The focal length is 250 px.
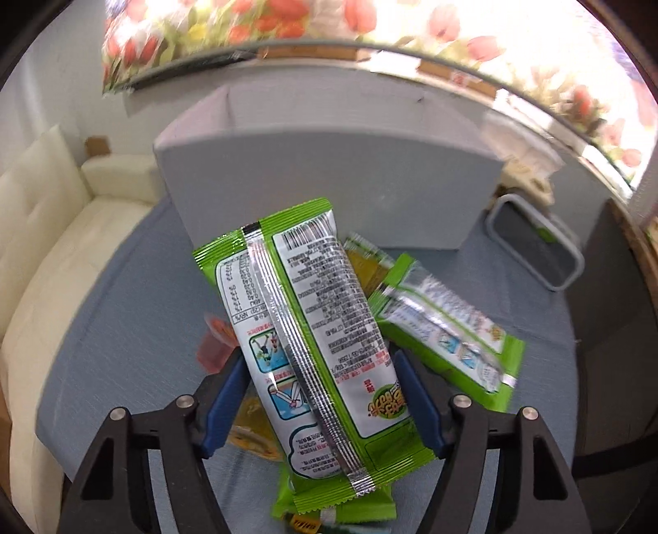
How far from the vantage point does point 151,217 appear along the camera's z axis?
264mm

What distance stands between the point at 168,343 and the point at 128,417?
0.448 ft

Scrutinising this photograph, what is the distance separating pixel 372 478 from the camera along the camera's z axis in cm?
8.9

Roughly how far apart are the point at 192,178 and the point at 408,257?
191mm

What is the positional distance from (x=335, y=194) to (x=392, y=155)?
0.182 feet

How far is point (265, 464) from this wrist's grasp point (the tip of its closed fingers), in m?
0.095

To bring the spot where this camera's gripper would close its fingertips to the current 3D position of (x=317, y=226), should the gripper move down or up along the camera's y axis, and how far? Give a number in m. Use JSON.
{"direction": "up", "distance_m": 0.064}

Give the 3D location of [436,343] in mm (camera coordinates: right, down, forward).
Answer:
(81, 43, 168)

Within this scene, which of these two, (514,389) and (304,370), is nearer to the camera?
(304,370)

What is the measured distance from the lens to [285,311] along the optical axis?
0.108 metres

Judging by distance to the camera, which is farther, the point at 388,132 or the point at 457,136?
the point at 457,136

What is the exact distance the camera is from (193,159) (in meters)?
0.151

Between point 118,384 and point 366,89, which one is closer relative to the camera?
point 118,384

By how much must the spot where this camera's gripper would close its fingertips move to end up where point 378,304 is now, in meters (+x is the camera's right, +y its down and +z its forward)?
(0.041, -0.020, 0.054)

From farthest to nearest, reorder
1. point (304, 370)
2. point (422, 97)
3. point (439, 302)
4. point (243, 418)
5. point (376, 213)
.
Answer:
point (422, 97)
point (376, 213)
point (439, 302)
point (243, 418)
point (304, 370)

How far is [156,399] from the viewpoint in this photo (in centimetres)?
15.1

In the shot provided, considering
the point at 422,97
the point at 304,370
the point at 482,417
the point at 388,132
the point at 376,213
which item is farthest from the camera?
the point at 422,97

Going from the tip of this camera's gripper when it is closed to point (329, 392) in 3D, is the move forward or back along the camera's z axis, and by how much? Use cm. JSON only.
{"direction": "back", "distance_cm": 3.3}

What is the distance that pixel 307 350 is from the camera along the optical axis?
103 mm

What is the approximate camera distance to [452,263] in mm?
240

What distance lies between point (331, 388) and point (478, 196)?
0.205 metres

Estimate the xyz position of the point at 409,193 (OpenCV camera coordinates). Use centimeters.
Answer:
(7.0, -7.5, 19.0)

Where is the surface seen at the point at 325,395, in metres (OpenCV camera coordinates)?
(0.000, 0.046, 0.098)

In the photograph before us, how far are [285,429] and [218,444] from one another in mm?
35

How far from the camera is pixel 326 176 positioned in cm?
17.6

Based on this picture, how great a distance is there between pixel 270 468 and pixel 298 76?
0.598 meters

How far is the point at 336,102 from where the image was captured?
11.22 inches
